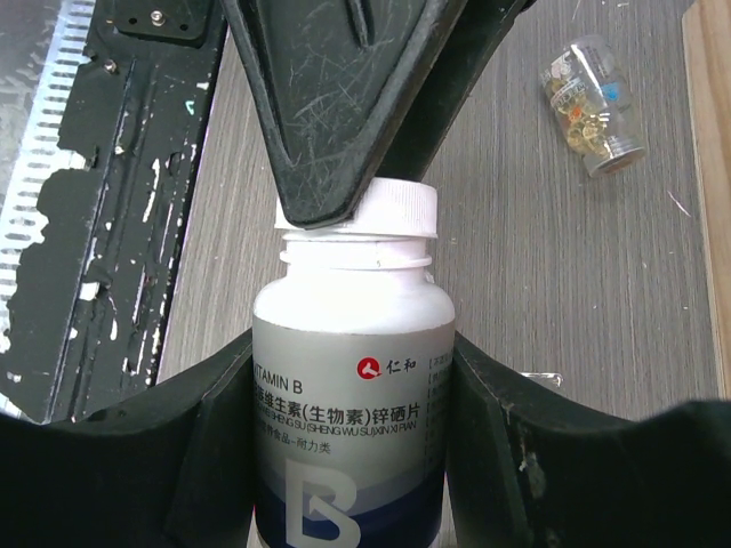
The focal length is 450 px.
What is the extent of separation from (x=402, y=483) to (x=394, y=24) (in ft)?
0.304

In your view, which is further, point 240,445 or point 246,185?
point 246,185

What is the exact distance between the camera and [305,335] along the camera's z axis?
0.092 m

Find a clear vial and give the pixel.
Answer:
[592, 106]

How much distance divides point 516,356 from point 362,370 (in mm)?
252

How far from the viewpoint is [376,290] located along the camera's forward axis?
95 millimetres

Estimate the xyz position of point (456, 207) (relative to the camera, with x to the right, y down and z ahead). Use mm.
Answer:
(73, -54, 338)

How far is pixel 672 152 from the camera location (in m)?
0.359

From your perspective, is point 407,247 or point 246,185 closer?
point 407,247

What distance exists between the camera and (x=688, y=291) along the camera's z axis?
33.3cm

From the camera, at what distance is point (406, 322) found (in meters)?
0.094

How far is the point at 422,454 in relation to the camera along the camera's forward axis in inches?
3.95

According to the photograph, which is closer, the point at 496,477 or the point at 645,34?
the point at 496,477

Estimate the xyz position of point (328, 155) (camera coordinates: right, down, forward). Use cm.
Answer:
(-0.6, -2.4, 8.6)

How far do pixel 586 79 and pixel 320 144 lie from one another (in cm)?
30.7

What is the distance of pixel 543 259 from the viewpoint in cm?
33.2

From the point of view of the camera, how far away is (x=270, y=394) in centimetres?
10.0

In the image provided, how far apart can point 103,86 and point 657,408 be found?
1.548ft
